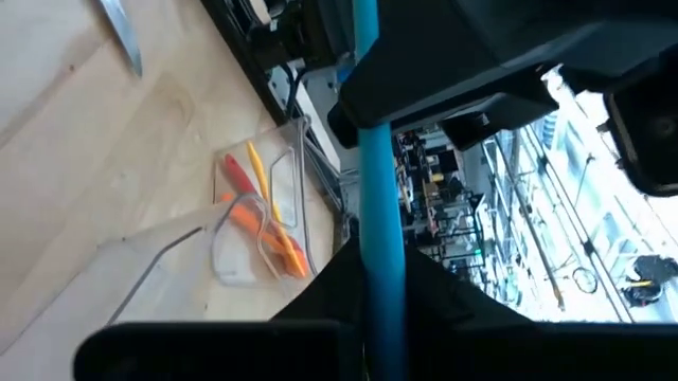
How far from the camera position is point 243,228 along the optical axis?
38.6 centimetres

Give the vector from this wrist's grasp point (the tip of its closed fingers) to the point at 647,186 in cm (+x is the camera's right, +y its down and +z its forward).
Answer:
(10.3, -2.1, 1.6)

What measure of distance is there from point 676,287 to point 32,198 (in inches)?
160.63

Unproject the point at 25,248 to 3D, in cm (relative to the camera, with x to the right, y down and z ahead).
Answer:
(-17.0, 3.0, 18.2)

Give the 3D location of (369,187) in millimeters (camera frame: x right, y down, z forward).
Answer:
(7, -1, 81)

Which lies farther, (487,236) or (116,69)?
(487,236)

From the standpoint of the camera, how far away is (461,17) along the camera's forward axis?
0.080 meters

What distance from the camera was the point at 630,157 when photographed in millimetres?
128

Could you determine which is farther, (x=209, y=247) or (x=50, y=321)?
(x=209, y=247)

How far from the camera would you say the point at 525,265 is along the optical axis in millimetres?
4191

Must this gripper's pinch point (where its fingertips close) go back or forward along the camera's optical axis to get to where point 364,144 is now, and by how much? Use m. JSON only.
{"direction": "back", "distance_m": 0.024}

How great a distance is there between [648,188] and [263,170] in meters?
0.356

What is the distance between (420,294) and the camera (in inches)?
2.76

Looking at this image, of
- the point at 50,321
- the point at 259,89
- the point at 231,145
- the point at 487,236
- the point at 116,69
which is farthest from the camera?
the point at 487,236

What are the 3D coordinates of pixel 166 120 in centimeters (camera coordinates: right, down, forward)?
(-15.4, -6.4, 30.0)

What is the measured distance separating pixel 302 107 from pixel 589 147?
3.939m

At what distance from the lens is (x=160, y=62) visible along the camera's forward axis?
0.303 meters

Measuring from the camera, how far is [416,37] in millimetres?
81

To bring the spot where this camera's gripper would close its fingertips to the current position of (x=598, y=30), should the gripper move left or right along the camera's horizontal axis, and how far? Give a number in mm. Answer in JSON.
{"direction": "right", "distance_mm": 49}

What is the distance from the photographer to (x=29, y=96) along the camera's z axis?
0.640 feet

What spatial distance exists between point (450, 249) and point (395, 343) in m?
4.478

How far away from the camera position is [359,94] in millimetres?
83

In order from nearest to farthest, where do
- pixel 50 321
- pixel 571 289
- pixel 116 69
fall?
pixel 50 321, pixel 116 69, pixel 571 289

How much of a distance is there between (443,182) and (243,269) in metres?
3.651

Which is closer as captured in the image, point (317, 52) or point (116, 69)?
point (116, 69)

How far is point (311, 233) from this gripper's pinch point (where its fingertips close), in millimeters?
481

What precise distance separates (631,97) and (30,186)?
29.0 cm
